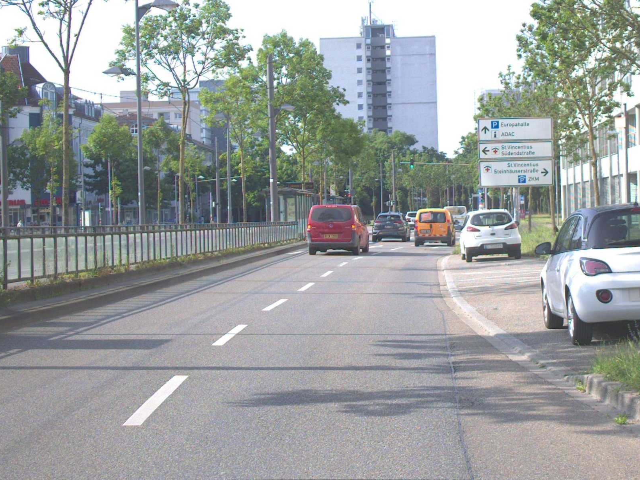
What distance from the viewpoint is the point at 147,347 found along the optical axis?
1533cm

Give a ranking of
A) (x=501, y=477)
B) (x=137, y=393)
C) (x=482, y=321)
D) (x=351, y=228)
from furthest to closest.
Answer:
(x=351, y=228) > (x=482, y=321) > (x=137, y=393) > (x=501, y=477)

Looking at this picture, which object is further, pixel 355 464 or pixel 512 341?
pixel 512 341

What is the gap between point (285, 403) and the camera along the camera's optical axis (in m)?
10.8

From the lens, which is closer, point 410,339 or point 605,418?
point 605,418

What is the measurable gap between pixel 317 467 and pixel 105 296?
1554 centimetres

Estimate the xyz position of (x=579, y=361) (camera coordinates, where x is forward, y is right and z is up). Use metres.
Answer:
(13.16, 2.50, -1.17)

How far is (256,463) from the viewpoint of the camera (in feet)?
27.4

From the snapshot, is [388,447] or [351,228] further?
[351,228]

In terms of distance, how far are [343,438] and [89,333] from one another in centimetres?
852

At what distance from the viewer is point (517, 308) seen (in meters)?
20.0

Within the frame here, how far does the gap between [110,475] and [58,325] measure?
10492 mm

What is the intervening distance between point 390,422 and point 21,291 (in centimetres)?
1101

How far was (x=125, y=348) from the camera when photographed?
600 inches

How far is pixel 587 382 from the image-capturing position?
11.2 meters

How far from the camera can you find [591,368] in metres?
12.7

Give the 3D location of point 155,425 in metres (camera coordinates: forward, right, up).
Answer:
(9.82, -1.18, -1.32)

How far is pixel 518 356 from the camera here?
14130mm

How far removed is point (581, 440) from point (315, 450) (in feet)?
5.71

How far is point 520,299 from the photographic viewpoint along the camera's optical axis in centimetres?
2205

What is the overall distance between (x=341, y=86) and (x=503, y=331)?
1866 inches

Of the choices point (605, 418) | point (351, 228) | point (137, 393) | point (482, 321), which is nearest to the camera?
point (605, 418)

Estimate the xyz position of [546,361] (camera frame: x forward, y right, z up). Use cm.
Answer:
(1345, 223, -119)
